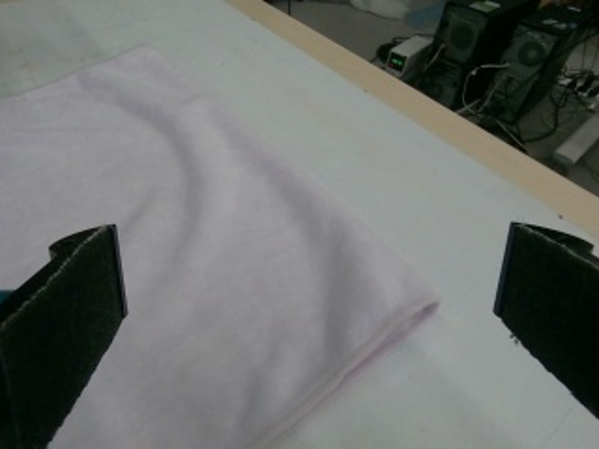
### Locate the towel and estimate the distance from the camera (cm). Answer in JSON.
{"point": [150, 216], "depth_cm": 26.1}

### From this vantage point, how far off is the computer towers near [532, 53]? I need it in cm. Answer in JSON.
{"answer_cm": 149.9}

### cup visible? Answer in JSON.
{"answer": false}

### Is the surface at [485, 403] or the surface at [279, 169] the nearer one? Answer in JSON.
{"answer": "surface at [485, 403]"}

